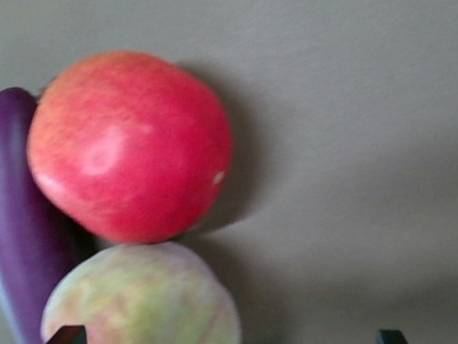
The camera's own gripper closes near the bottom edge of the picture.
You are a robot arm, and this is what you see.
how far till the fingertips are even with the eggplant
61 millimeters ahead.
how far till the fingertips are even with the peach at (159,317)
19 millimeters ahead.
Give me the side offset to the eggplant, measured from the fingertips.
Estimate: 97 millimeters to the left.
Please say if the peach at (159,317) is on the left or right of the tool.
Confirmed: left.
